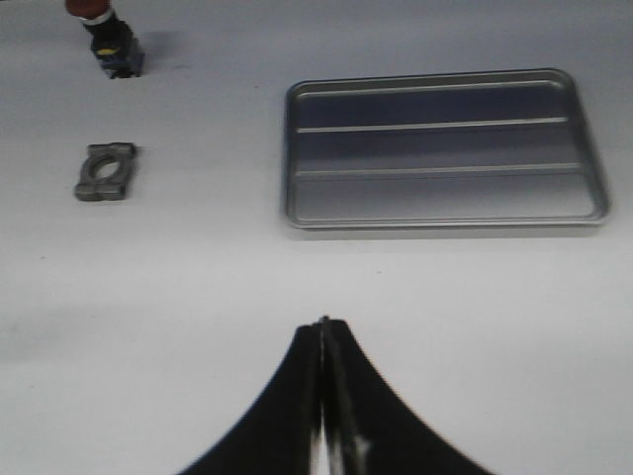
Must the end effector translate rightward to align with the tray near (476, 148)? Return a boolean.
True
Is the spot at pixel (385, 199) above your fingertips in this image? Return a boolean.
True.
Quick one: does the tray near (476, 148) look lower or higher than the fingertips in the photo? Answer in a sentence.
In the photo, the tray near (476, 148) appears higher than the fingertips.
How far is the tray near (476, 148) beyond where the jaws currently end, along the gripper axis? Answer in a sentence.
Counting only the direction the gripper points, the tray near (476, 148) is ahead of the jaw tips by 26.4 centimetres.
